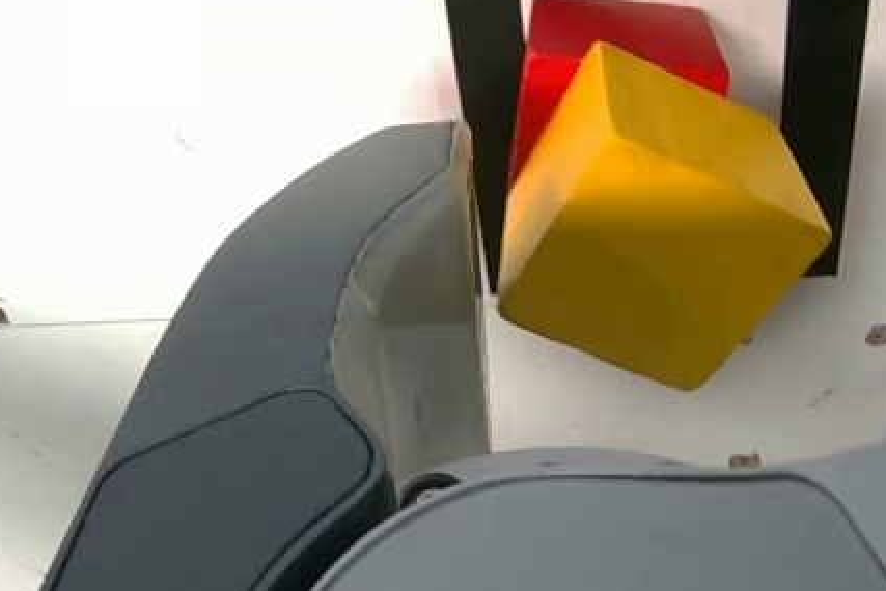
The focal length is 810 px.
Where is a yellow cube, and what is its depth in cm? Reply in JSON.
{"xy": [662, 220], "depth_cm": 12.7}
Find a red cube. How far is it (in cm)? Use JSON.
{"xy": [671, 38], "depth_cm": 17.1}
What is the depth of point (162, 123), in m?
0.219
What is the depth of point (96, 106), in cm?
21.9
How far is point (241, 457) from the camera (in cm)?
7.0
